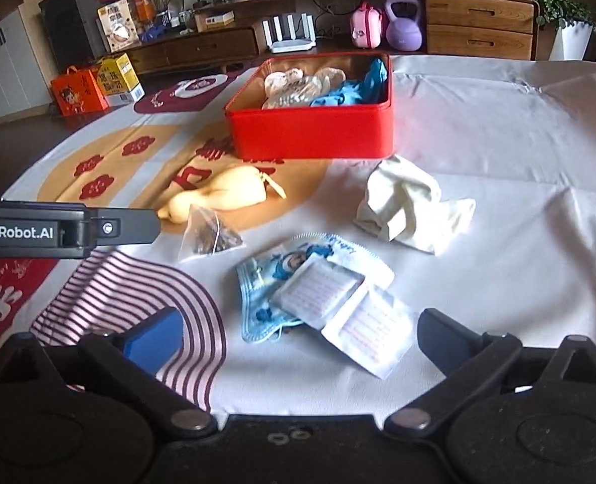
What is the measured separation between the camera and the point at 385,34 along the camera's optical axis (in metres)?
1.542

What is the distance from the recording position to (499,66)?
528mm

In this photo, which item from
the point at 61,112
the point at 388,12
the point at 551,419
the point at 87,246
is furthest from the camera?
the point at 61,112

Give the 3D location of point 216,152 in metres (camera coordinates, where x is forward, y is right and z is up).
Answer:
(0.438, -0.099, 0.108)

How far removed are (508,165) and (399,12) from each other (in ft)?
4.856

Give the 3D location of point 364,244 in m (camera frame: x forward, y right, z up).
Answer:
(0.296, 0.053, -0.002)

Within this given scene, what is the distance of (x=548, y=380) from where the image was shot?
0.062 m

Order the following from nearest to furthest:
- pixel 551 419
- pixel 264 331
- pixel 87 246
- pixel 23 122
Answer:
pixel 551 419, pixel 87 246, pixel 264 331, pixel 23 122

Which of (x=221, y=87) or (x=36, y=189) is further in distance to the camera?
(x=221, y=87)

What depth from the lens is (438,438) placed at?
2.15 inches

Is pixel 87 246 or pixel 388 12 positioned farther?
pixel 388 12

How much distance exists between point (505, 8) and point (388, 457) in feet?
5.715

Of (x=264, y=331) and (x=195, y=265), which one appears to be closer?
(x=264, y=331)

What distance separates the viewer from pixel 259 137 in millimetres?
391

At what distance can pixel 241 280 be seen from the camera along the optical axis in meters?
0.275

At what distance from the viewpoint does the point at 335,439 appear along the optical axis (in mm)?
54

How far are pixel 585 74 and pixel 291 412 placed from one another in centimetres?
59.1

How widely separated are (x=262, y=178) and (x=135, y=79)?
2.105 metres

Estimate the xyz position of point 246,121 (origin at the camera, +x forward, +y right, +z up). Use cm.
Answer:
(37.9, -5.5, 12.7)

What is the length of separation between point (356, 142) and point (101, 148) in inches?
16.15

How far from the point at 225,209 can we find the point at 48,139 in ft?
7.742

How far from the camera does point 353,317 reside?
22.7 cm

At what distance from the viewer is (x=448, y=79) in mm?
501
